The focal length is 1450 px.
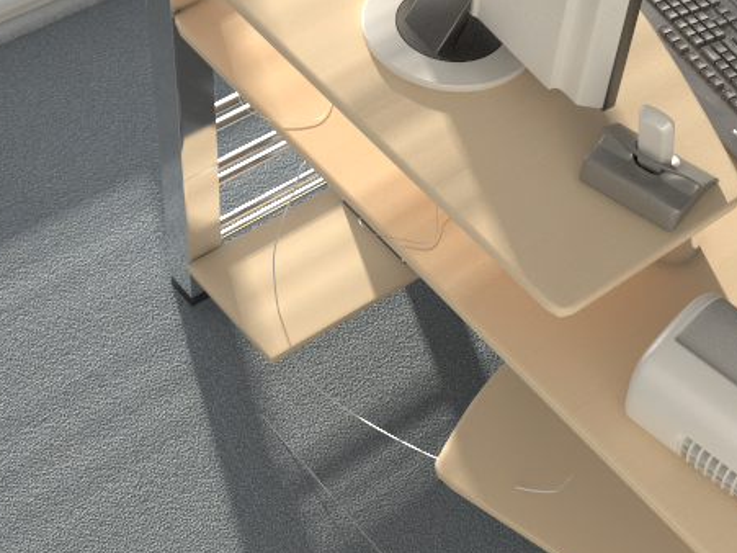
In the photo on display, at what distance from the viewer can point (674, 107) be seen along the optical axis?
1.93 m

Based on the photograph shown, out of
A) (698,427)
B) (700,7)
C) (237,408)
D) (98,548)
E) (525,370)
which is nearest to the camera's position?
(698,427)

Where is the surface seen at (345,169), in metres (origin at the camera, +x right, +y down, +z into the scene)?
(-0.03, -0.15, 2.04)

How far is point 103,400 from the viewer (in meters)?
2.65

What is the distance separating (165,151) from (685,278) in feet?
3.21

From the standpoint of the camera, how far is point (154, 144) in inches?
120

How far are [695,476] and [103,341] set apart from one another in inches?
52.2

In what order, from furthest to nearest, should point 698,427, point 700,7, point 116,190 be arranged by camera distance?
point 116,190, point 700,7, point 698,427

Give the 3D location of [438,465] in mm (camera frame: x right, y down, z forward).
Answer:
(111, 297, 2271)

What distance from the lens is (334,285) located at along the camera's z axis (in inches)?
105

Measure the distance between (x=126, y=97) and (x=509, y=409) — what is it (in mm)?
1229

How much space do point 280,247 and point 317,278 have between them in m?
0.10

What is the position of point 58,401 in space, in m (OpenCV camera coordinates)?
(-0.55, 0.23, 2.64)

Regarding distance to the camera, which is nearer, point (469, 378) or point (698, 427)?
point (698, 427)

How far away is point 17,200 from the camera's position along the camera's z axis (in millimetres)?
2930

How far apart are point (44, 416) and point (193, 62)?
2.37 feet

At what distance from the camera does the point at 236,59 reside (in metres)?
2.16

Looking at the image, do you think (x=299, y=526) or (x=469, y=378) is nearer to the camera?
(x=299, y=526)

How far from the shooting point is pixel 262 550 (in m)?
2.48

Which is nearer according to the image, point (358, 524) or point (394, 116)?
point (394, 116)

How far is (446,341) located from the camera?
2768mm

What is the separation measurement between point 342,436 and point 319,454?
0.06 metres

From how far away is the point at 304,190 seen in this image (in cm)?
283
